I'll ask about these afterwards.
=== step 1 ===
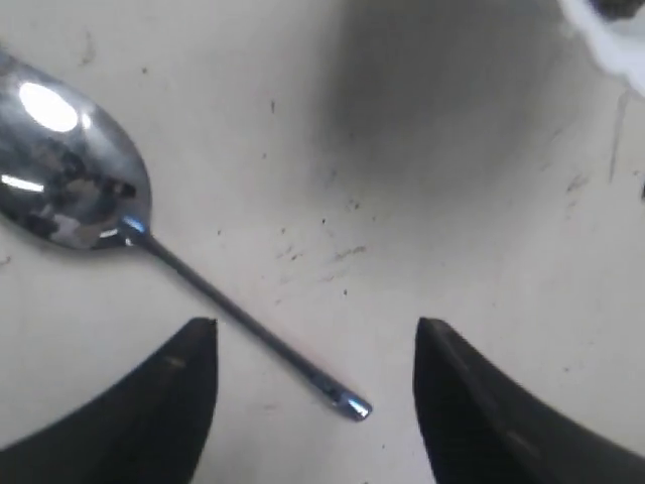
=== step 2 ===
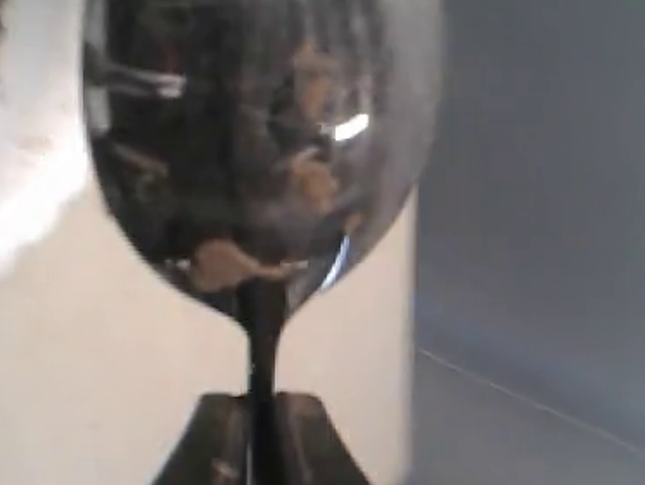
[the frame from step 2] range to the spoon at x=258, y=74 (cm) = 10
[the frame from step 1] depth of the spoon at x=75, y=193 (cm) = 14
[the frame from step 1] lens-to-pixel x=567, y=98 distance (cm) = 21
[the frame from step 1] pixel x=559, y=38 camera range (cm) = 19
